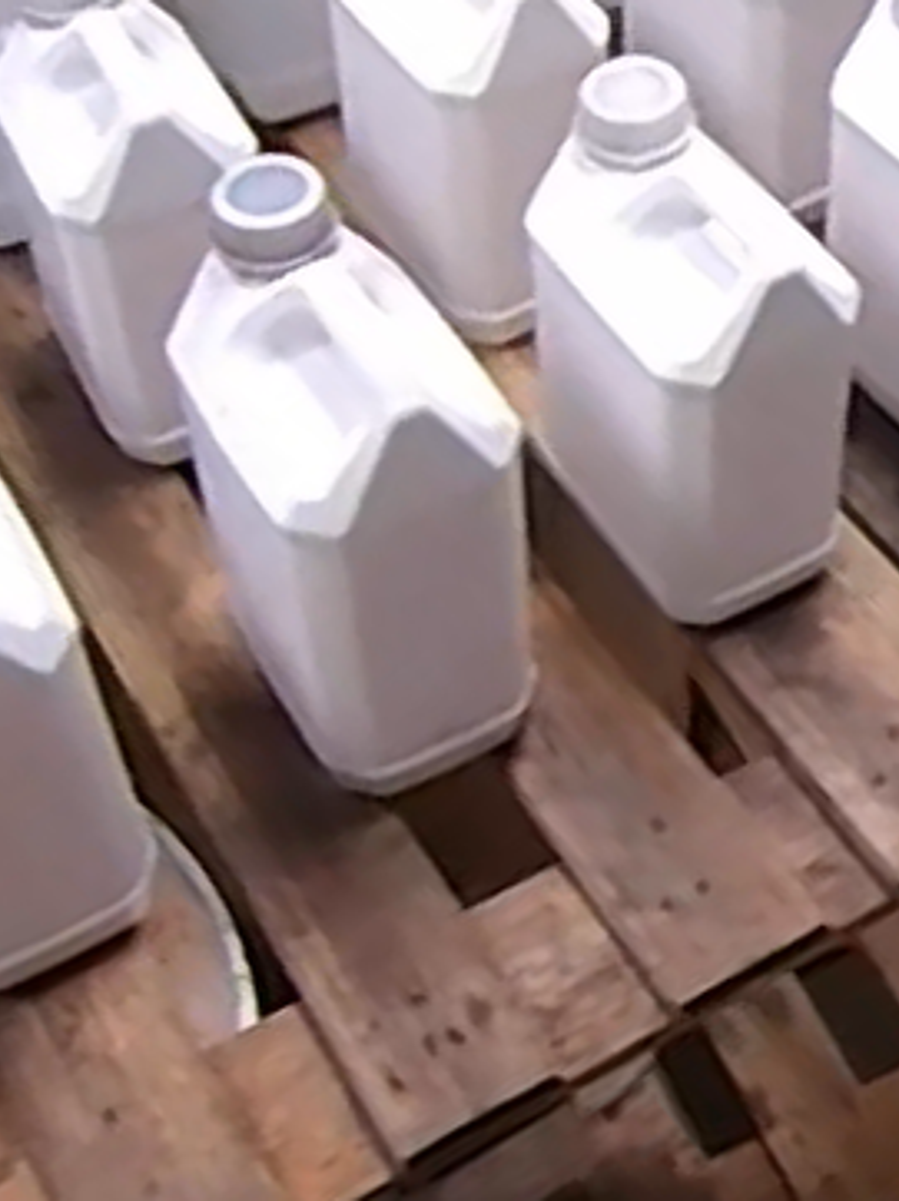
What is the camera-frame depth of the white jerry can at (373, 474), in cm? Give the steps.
Edge pixels: (270, 152), (439, 776)
Actual size parallel to the image plane: about 28.3 cm
Apparent size = sqrt((439 - 270)^2 + (776 - 152)^2) = 646 px
Focal length: about 2070 px
Depth = focal length * actual size / apparent size = 2070 * 28.3 / 646 = 90.7 cm
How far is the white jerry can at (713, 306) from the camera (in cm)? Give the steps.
Edge pixels: (662, 61), (699, 627)
Actual size parallel to the image plane: about 26.5 cm
Apparent size = sqrt((699 - 662)^2 + (627 - 61)^2) = 567 px
Depth = focal length * actual size / apparent size = 2070 * 26.5 / 567 = 96.7 cm
